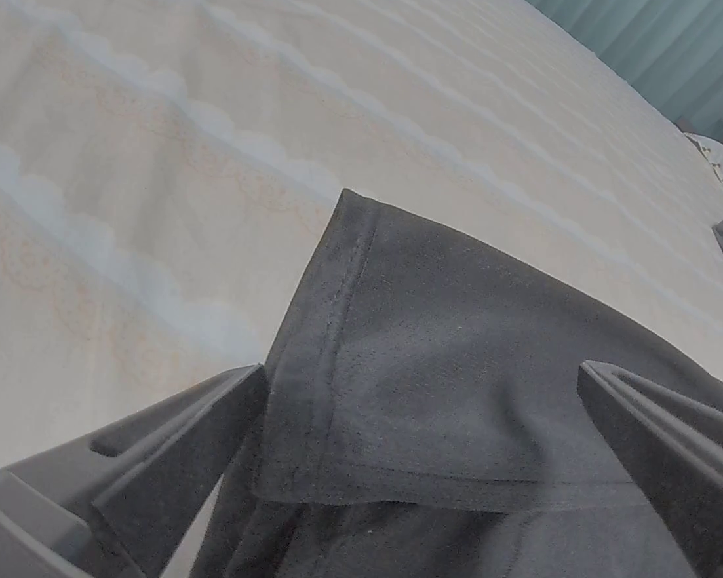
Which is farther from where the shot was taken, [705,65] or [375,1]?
[705,65]

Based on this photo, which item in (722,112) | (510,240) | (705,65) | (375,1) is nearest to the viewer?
(510,240)

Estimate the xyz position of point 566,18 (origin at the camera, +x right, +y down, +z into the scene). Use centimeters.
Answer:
(83.1, -108.5, 94.0)

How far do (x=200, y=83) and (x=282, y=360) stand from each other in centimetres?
13.5

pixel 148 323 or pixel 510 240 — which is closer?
pixel 148 323

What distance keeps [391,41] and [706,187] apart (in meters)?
0.906

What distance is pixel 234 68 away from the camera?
0.154 metres

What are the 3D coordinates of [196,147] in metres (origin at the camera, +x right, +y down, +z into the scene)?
(-0.072, -0.056, 0.132)

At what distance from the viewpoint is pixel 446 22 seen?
0.308 metres

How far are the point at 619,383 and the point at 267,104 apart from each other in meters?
0.184

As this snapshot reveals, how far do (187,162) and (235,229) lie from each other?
0.037m

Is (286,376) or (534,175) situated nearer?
(286,376)

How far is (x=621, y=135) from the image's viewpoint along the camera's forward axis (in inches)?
15.36

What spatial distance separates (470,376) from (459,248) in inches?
2.09

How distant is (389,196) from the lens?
161mm

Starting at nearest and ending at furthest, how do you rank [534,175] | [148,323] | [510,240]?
1. [148,323]
2. [510,240]
3. [534,175]

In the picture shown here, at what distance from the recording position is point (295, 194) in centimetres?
14.3

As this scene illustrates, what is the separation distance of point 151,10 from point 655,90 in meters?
1.822

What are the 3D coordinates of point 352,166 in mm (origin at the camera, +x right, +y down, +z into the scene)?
(-6, -59, 160)

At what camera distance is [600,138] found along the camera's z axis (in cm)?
33.4

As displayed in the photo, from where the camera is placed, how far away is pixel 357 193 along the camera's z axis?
0.487 ft

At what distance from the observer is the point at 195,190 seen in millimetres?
126

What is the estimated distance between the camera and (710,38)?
27.13 inches
